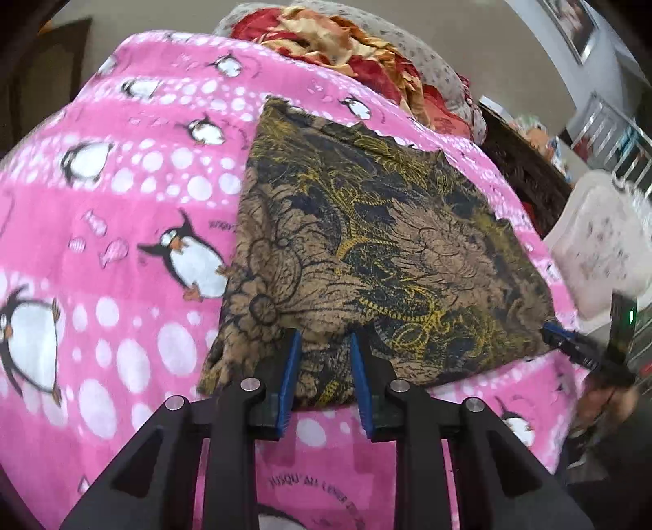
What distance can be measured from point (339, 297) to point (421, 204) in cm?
16.5

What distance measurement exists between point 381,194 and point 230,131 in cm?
15.6

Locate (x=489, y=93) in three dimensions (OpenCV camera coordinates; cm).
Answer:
(102.1, -111.6, 100.4)

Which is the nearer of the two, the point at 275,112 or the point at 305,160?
the point at 305,160

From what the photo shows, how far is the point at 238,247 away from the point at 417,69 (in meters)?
1.103

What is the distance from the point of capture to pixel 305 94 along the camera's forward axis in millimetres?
269

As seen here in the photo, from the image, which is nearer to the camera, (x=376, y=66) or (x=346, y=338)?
(x=346, y=338)

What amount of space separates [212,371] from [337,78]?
428 millimetres

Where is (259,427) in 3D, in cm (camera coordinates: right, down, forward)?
(-1.9, 4.5, 6.1)

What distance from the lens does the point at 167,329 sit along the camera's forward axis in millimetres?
94

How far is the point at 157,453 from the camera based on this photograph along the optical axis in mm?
45

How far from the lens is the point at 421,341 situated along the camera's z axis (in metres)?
0.130

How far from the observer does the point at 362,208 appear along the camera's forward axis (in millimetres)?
182

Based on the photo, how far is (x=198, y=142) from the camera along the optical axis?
171 mm

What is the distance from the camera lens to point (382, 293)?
5.42 inches

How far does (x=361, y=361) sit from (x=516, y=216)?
0.562 meters

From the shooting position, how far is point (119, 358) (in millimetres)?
75

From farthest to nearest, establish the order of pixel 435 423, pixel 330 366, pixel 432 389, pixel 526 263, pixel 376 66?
1. pixel 376 66
2. pixel 526 263
3. pixel 432 389
4. pixel 330 366
5. pixel 435 423

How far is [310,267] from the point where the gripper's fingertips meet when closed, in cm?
3.9

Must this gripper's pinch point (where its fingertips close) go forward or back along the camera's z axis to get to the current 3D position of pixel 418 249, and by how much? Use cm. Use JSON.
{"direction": "forward", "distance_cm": 5.3}

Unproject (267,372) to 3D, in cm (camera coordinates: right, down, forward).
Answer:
(-2.1, 3.5, 8.3)

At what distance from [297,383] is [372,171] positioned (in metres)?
0.209

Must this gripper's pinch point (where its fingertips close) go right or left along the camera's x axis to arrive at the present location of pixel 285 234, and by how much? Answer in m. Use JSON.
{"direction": "left", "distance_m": 0.022}

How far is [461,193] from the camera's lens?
0.318 metres

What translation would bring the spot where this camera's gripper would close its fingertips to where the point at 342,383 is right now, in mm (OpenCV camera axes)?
(8, 16, -24)

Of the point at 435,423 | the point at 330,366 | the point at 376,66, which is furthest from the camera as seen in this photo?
the point at 376,66

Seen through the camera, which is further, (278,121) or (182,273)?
(278,121)
